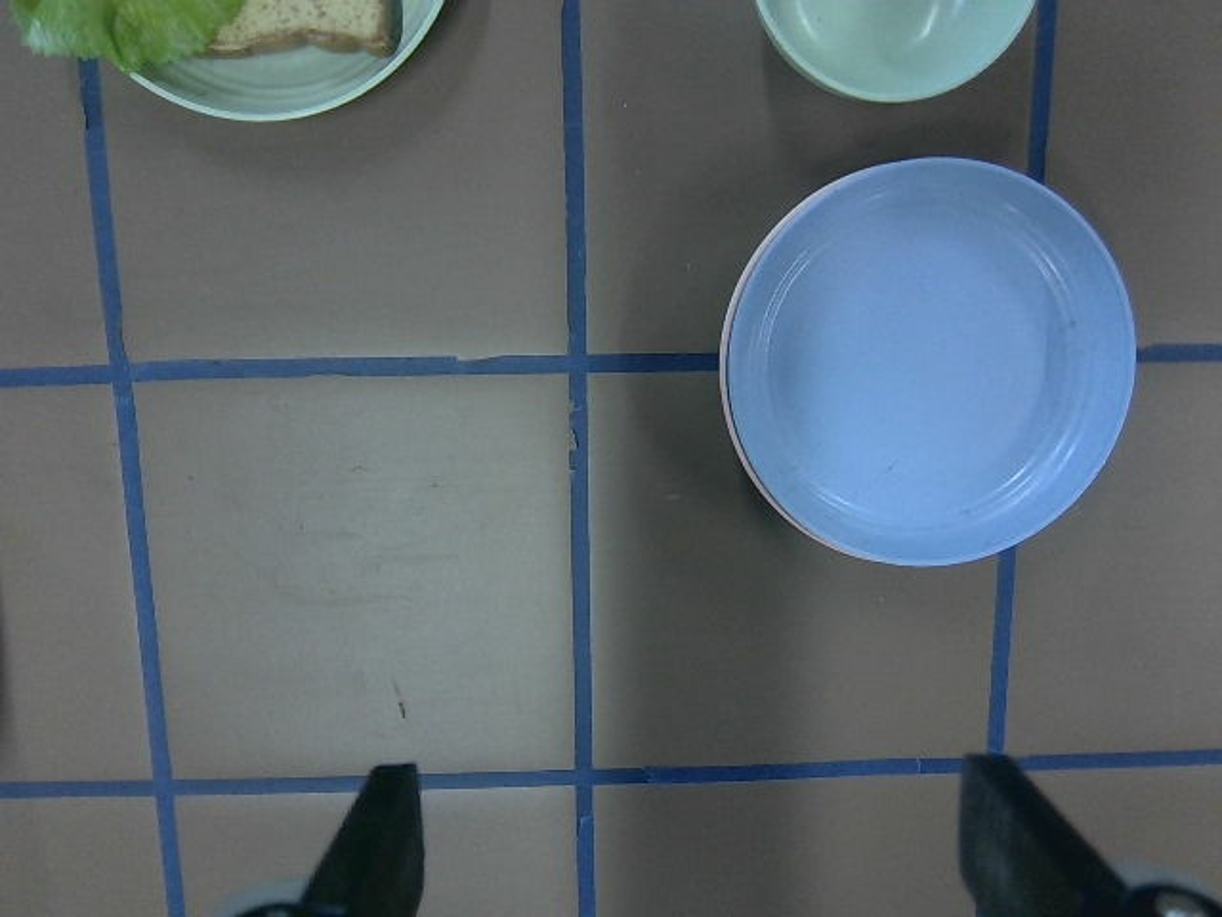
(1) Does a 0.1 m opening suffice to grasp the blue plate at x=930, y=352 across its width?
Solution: No
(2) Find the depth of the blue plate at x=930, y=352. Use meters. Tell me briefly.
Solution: Relative to the camera, the blue plate at x=930, y=352 sits at a depth of 0.472 m.
